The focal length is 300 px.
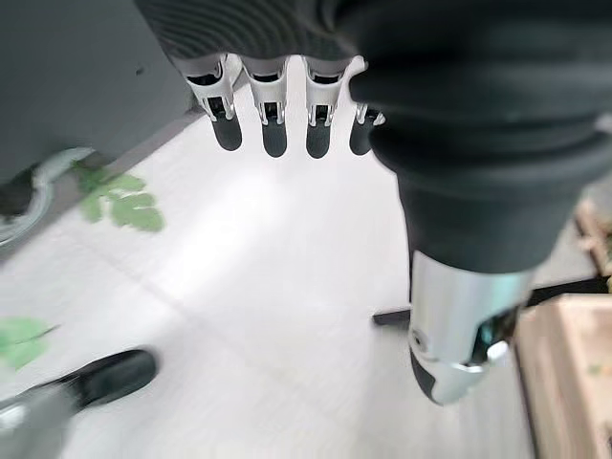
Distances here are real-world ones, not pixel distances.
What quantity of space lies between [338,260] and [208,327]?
12.96 inches

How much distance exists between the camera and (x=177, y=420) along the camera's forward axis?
0.51 metres

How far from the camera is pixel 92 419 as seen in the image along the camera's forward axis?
1.525 feet

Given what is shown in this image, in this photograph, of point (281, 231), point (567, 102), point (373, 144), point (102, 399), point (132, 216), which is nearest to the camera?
point (567, 102)

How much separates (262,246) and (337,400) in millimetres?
364

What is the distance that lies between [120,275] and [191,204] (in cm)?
18.9

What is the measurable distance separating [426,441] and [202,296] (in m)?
0.60

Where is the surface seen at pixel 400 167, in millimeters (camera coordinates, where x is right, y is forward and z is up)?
(19, 64, 17)

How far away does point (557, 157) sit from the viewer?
0.165 ft

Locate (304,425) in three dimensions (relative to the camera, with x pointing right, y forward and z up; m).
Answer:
(-0.016, 0.592, -0.352)

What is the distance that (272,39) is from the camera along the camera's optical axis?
76mm

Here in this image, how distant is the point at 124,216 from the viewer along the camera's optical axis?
562 mm

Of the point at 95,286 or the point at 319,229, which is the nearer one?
the point at 95,286

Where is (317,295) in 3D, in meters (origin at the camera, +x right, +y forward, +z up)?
(0.012, 0.684, -0.111)

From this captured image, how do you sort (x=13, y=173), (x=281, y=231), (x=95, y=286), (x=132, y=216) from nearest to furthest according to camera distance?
(x=13, y=173) → (x=95, y=286) → (x=132, y=216) → (x=281, y=231)

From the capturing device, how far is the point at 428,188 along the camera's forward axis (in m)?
0.06

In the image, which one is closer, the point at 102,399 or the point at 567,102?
the point at 567,102

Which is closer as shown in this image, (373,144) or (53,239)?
(373,144)

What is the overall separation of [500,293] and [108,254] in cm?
61.9

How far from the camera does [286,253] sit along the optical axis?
26.83 inches

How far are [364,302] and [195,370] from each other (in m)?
0.40

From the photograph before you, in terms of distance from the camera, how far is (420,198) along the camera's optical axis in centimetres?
6.4

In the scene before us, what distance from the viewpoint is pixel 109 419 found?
1.553ft
